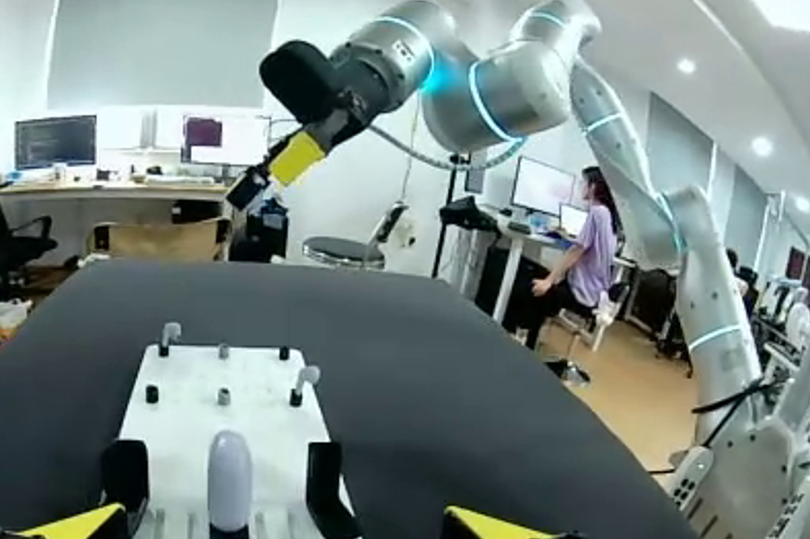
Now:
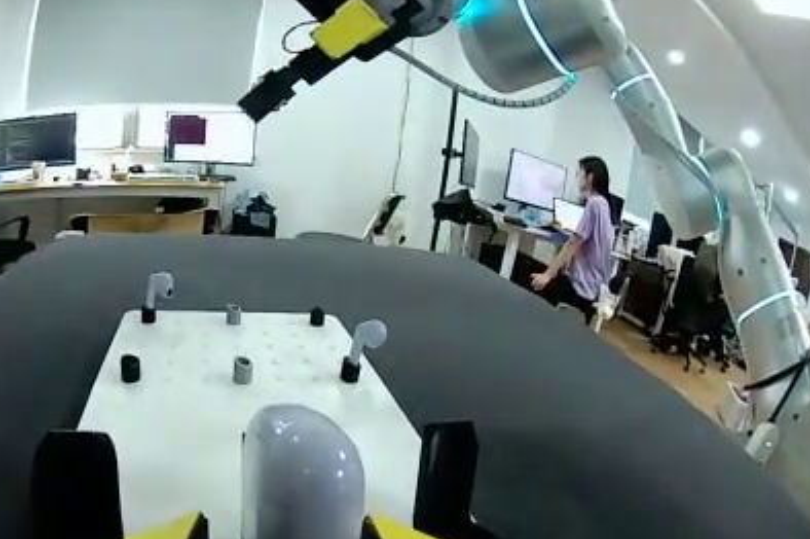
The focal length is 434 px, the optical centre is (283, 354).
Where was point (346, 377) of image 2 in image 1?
[292, 403]
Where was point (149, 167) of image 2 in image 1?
[166, 168]
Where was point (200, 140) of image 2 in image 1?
[216, 143]
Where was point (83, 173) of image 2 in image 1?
[103, 174]
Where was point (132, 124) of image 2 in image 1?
[150, 125]
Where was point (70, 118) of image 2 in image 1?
[90, 119]
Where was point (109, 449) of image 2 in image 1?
[143, 451]
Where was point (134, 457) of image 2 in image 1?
[158, 456]
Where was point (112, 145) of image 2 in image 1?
[130, 145]
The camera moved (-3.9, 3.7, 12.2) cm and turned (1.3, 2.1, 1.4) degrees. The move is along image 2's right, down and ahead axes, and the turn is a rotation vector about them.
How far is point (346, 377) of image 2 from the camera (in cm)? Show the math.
In image 1: (292, 403)
Lens distortion: small
With the camera's turn undone = (292, 403) rotated by (-1.3, -2.1, -1.4) degrees = (277, 413)
Parallax in x = 277 − 346 = -69 px
Pixels from centre = 277 − 283 = -6 px
Depth = (focal length × move right − pixels from centre × move ahead) ÷ parallax = (434 × (-3.9) − (-6) × 12.2) ÷ (-69) = (-1692.6 − (-73.2)) ÷ (-69) = -1619.4 ÷ (-69) = 23.5 cm
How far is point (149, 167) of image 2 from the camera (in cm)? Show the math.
In image 1: (166, 168)
Lens distortion: too large to triangulate
Depth ≈ 240.9 cm
